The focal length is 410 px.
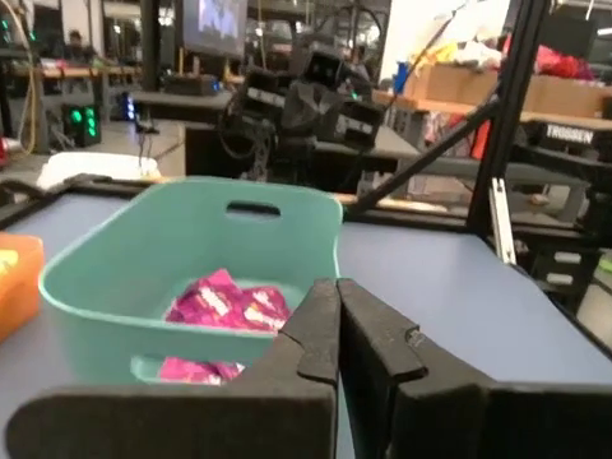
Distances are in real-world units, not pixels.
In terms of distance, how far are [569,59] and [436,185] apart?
108.4 cm

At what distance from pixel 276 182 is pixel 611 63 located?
17.970ft

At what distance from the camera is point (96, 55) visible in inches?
194.33

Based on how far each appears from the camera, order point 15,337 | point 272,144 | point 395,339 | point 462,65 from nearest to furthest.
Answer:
point 395,339
point 15,337
point 272,144
point 462,65

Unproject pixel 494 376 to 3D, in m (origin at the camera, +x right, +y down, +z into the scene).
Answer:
(0.175, 0.137, 0.385)

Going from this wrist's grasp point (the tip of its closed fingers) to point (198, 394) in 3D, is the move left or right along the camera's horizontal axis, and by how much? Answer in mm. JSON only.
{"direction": "left", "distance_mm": 17}

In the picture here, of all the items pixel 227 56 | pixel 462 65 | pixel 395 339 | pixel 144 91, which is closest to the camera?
pixel 395 339

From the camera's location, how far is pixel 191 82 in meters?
1.134

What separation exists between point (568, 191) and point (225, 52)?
265.8cm

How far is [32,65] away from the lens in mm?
3860

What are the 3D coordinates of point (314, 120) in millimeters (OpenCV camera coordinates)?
(9, -127, 484)

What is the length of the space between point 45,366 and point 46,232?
294 mm

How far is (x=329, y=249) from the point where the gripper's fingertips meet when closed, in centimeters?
32.4

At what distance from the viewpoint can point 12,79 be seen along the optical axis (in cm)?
405.5

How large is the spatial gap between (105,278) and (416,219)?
22.55 inches

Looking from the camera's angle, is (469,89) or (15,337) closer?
(15,337)

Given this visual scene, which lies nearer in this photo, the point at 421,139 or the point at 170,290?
the point at 170,290

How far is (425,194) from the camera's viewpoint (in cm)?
272.6

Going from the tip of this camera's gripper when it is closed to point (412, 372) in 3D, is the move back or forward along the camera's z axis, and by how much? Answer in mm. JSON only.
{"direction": "back", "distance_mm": 48}

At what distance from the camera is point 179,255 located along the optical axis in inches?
17.51

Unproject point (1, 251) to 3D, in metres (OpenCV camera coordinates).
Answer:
(-0.282, 0.021, 0.373)

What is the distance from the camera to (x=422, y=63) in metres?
2.296

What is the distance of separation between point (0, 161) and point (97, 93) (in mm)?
1911

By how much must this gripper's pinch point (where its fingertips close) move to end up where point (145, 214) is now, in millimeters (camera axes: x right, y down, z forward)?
(-156, -34, 269)

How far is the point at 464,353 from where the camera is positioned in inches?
16.26

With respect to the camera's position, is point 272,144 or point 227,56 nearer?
point 272,144

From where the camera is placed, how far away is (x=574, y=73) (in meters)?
2.536
